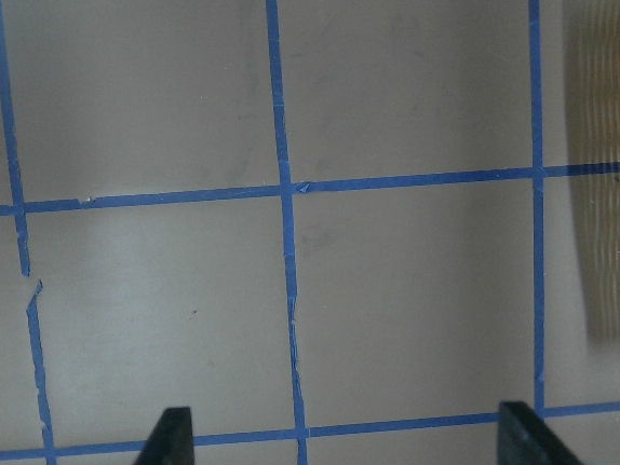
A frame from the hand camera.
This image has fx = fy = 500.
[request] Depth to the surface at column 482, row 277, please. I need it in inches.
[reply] Around 19.1in.
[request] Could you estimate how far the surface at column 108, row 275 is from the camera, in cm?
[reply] Around 46.9cm.
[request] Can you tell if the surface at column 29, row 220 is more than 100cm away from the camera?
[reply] No.
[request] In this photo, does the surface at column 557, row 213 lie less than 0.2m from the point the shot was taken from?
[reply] No.
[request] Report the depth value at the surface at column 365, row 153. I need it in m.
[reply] Around 0.468m.
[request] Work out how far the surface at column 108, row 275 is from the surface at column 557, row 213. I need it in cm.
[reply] Around 43.0cm.
